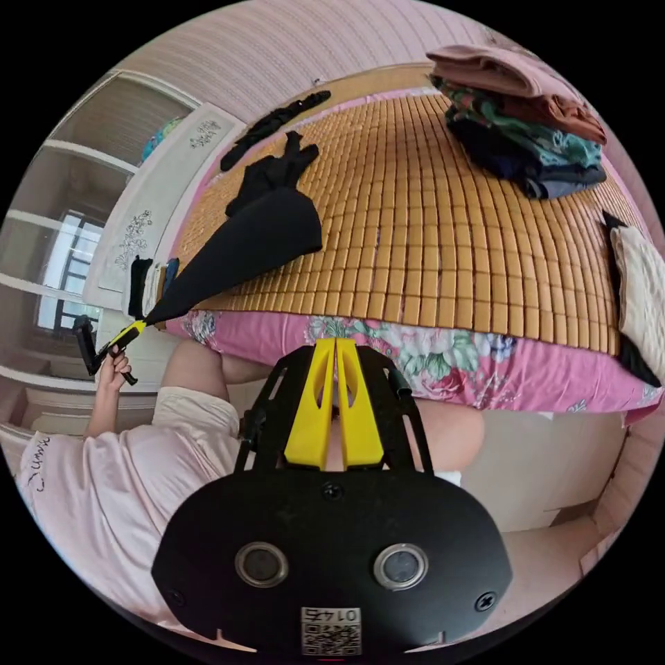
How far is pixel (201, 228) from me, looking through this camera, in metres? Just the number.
0.737

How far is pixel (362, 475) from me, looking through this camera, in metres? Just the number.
0.048

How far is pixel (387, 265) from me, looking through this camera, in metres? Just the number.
0.287

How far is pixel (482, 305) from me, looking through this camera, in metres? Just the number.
0.215

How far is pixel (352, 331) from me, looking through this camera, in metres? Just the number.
0.305

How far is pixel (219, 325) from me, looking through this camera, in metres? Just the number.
0.496

